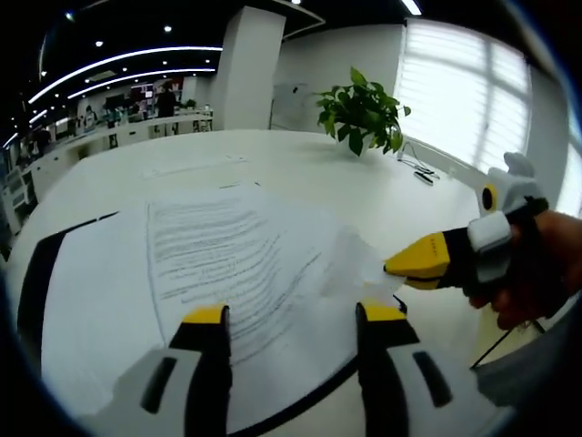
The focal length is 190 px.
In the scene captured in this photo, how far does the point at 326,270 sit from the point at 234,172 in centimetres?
30.7

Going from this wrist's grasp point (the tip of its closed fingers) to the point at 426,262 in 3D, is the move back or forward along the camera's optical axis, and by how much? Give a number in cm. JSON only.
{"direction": "back", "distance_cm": 1.8}

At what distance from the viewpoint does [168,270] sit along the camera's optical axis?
146mm

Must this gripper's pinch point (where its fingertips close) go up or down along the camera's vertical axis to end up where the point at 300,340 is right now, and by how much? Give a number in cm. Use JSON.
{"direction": "down", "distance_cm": 2.7}

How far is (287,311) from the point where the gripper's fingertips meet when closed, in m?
0.024

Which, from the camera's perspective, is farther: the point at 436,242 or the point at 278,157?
the point at 278,157

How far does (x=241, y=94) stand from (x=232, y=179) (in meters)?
2.578

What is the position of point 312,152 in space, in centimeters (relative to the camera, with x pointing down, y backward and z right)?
(-23.9, -66.7, 7.1)

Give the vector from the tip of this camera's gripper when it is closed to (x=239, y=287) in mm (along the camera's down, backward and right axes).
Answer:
(-1, -33, -48)

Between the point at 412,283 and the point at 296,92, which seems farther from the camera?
the point at 296,92

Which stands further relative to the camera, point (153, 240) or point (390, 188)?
point (390, 188)

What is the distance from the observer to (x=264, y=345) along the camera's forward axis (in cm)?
10.8

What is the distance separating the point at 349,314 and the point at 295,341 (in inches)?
1.88

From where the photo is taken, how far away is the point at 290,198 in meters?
0.318

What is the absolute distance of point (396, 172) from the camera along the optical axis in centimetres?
65.7

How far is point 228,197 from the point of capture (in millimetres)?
279

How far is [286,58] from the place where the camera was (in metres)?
2.858

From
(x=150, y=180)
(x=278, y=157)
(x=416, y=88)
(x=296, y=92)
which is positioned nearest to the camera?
(x=150, y=180)

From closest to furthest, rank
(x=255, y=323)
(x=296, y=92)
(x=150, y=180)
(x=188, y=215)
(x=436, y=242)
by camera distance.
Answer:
(x=436, y=242) < (x=255, y=323) < (x=188, y=215) < (x=150, y=180) < (x=296, y=92)

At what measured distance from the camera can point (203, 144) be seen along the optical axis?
61.3 cm

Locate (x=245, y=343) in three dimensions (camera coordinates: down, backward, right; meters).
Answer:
(0.085, -0.108, -0.032)

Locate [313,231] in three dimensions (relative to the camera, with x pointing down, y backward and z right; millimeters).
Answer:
(16, -234, 25)

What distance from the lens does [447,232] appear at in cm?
9.8

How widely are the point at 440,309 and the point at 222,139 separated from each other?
828 mm

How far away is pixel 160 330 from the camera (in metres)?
0.098

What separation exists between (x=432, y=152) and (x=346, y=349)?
2.298 metres

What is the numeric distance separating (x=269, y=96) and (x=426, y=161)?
237.2 cm
